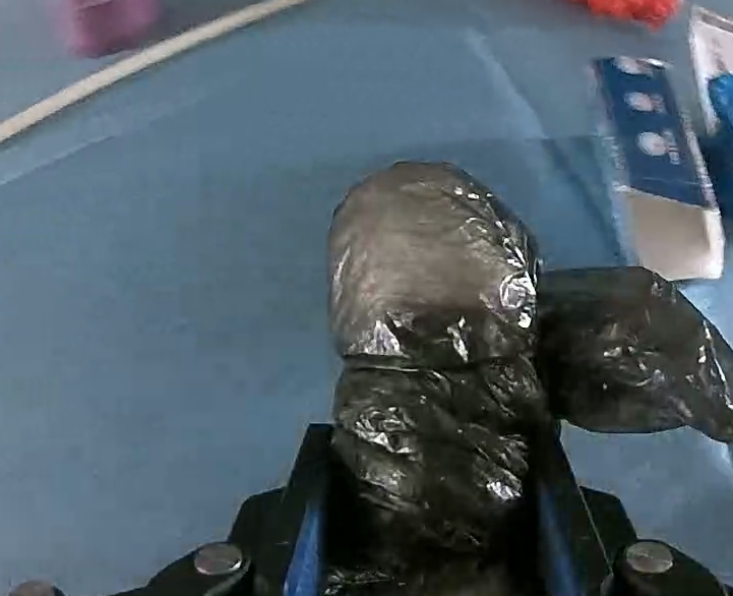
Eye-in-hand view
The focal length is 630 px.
Q1. From the camera, how far is the spot at (503, 428)?
A1. 107 millimetres

Q2. Please determine how far apart the spot at (438, 76) and the spot at (376, 237) are.
A2. 220 millimetres

Q3. Looking at this photo, is the spot at (436, 39) or the spot at (376, 237) farther from where the picture was taken?
A3. The spot at (436, 39)

Q4. Could you estimate how far the spot at (438, 76) is from the camera?
A4. 313 millimetres

Q5. Say the depth of the spot at (233, 417).
A5. 209 millimetres

Q6. How far away from the viewer does the spot at (621, 123) sit?
A6. 222 millimetres

Q7. What's the camera depth reading for the spot at (701, 592)?
A7. 66 millimetres

Q8. how far apart the spot at (233, 417) and the spot at (621, 123)
A8. 182 millimetres

